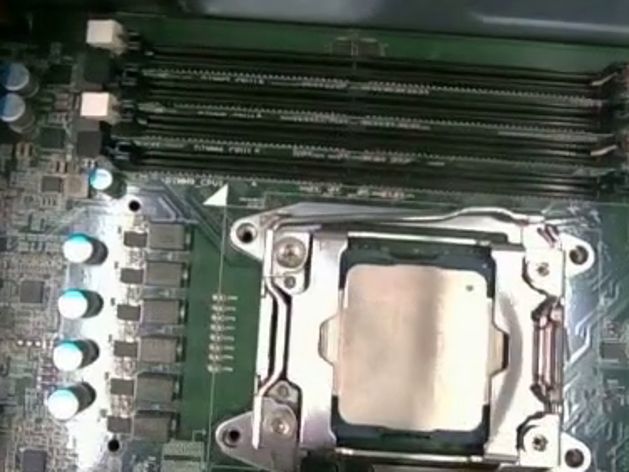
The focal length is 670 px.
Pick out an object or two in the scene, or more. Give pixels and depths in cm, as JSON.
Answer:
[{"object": "chip", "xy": [414, 347], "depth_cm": 17.8}, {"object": "socket", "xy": [265, 415], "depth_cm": 17.8}, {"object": "silvery cover", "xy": [313, 261], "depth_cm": 18.0}]

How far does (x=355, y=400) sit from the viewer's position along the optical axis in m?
0.176

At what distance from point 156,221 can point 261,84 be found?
1.92 inches

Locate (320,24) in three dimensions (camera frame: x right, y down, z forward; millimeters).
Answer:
(2, -62, 195)

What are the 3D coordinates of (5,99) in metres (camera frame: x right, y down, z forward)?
(-0.084, -0.037, 0.178)

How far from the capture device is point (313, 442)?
175 millimetres

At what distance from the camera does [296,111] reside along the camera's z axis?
0.190m

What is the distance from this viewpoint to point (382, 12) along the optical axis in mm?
190

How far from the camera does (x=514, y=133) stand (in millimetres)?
192

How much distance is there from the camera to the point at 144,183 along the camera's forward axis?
186mm

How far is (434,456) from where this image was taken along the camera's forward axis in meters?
0.177

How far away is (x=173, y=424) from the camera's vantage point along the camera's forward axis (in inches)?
7.04

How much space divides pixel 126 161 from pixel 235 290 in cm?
4.7

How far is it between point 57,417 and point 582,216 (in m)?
0.155

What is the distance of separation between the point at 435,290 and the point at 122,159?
9.2 cm
